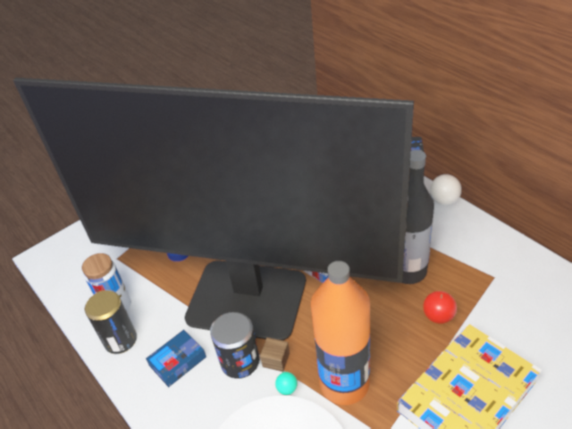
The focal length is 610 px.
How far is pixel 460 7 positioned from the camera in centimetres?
122.1

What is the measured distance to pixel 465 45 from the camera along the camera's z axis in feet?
4.140

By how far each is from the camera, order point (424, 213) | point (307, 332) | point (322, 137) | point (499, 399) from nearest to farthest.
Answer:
1. point (322, 137)
2. point (499, 399)
3. point (424, 213)
4. point (307, 332)

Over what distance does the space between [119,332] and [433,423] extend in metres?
0.574

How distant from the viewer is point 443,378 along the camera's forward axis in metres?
1.023

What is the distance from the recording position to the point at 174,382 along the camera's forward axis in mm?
1103

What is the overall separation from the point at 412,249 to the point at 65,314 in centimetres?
70.9

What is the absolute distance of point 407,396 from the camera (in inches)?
39.61

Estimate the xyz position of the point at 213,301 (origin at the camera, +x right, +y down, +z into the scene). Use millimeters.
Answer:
(-146, 174, 1216)

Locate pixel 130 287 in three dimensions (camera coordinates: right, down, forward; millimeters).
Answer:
(-326, 153, 1277)

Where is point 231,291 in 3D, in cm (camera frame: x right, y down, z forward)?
(-11.1, 15.6, 123.0)

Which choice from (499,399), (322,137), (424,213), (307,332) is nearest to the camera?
(322,137)

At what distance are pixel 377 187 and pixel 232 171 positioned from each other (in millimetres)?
230

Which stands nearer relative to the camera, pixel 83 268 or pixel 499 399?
pixel 499 399

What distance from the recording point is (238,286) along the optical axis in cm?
120.7

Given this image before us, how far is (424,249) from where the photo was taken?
1.148m

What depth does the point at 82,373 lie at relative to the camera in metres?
2.148

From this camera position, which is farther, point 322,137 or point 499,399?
point 499,399

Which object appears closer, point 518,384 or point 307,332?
point 518,384

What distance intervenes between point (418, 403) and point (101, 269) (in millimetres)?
615

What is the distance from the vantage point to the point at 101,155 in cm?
101.5

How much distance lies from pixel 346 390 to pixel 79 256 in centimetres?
68.8

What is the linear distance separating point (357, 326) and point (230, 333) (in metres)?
0.252
